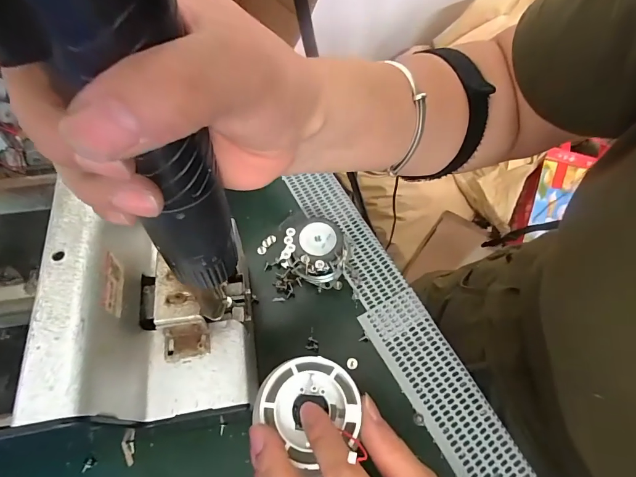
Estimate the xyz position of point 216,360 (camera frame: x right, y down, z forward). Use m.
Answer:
(-0.059, 0.070, 0.210)

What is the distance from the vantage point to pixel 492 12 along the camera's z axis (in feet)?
2.263

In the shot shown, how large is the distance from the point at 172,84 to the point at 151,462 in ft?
0.856

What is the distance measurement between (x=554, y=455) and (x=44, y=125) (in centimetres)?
36.4

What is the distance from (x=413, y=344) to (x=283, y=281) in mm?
119

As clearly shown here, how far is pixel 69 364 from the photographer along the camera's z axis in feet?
0.470

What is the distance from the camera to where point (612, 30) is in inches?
7.13

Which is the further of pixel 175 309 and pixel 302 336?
pixel 302 336

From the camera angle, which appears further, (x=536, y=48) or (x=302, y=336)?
(x=302, y=336)

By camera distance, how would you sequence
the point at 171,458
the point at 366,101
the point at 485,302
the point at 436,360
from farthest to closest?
the point at 485,302, the point at 436,360, the point at 171,458, the point at 366,101

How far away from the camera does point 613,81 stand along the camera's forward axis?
0.189 metres

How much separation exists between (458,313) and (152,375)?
292mm

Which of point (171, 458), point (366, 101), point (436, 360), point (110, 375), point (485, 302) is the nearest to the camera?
point (366, 101)

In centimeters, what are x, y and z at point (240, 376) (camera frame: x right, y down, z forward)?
(-4.4, 7.8, 20.8)

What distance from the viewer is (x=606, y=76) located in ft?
0.622

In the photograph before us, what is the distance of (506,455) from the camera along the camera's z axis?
0.851 feet

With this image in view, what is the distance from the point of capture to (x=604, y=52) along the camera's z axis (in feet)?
0.610

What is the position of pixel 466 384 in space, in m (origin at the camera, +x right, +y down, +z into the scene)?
(0.114, 0.112, 0.281)

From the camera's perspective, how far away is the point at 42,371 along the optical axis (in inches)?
5.53

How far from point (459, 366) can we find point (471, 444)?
0.173 feet

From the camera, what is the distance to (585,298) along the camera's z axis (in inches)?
7.74

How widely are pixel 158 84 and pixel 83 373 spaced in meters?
0.122

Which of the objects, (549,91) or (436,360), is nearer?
(549,91)
